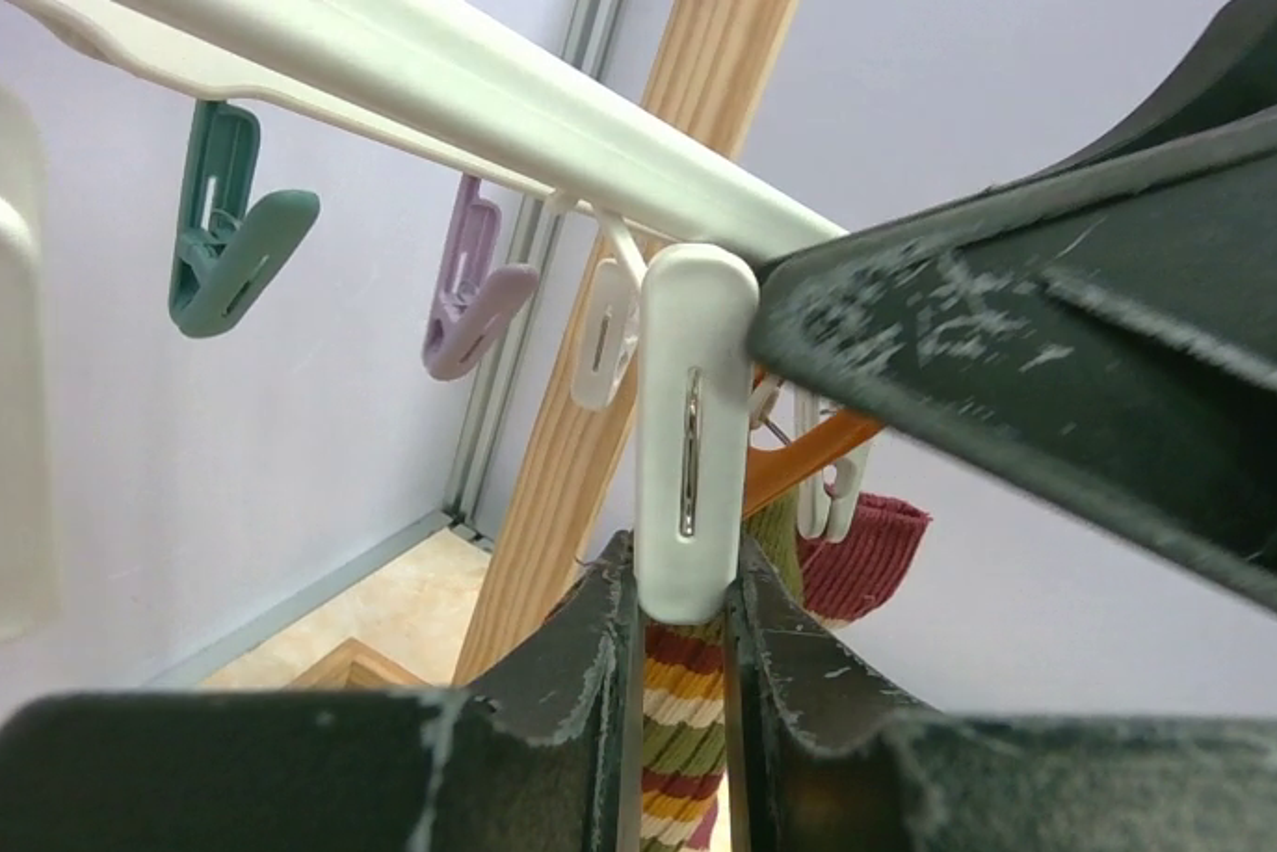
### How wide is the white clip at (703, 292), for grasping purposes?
I'd put it at 0.6 inches.

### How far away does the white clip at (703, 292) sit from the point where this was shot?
Somewhere near 3.9 inches.

